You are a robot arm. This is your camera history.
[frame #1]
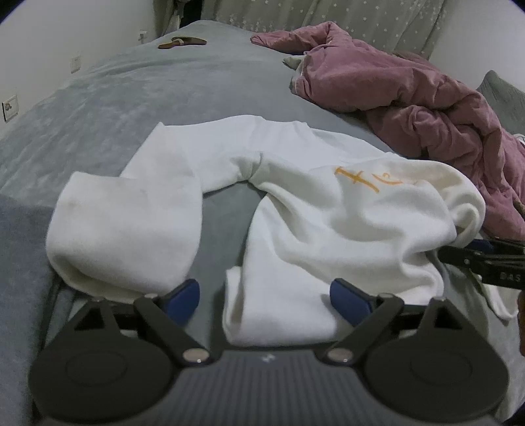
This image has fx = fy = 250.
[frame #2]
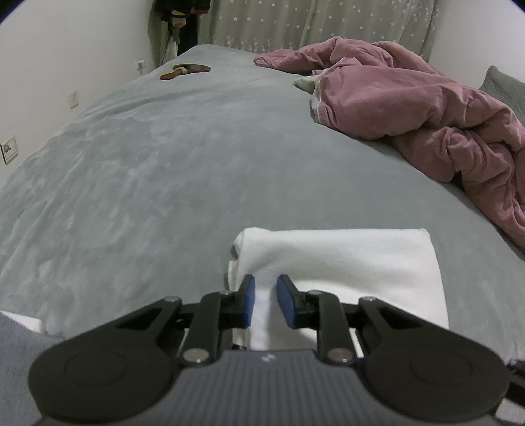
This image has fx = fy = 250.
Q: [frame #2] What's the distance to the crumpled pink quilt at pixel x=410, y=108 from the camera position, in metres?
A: roughly 0.351 metres
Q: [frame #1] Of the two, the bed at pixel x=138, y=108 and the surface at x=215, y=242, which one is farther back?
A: the bed at pixel x=138, y=108
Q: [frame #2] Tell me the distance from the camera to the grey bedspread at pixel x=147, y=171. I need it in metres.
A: roughly 0.243 metres
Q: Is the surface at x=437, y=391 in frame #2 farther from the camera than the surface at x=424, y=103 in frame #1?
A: no
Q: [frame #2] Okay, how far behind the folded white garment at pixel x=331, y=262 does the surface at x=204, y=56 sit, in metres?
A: roughly 0.714 metres
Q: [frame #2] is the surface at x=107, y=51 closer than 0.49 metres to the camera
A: no
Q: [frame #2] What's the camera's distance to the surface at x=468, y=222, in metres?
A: roughly 0.311 metres
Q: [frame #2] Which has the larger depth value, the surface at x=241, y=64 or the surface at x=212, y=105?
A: the surface at x=241, y=64
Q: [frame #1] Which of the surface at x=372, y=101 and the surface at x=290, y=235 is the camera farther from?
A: the surface at x=372, y=101
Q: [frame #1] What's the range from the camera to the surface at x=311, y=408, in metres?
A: roughly 0.041 metres
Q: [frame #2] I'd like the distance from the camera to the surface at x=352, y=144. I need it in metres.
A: roughly 0.405 metres
